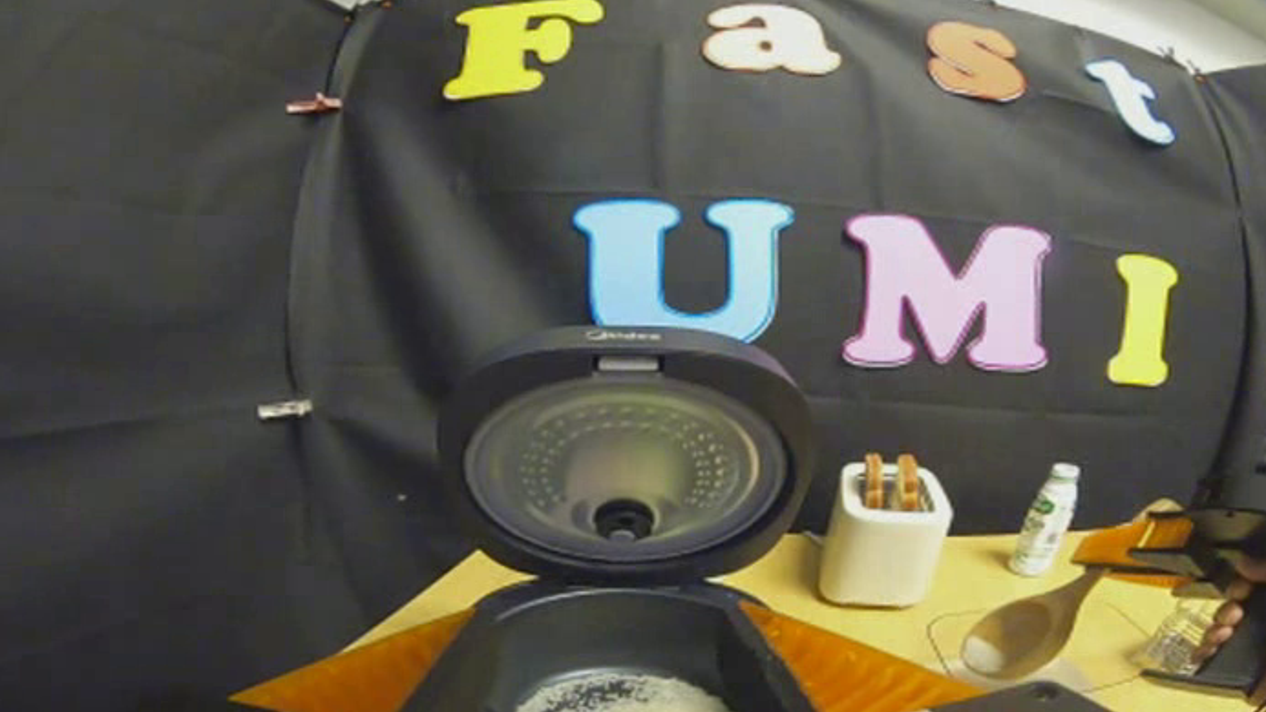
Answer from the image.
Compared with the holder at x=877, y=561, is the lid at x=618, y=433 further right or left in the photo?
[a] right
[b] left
[b] left
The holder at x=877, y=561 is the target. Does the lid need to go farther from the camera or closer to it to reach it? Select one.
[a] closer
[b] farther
[b] farther
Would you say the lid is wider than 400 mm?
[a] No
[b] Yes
[a] No
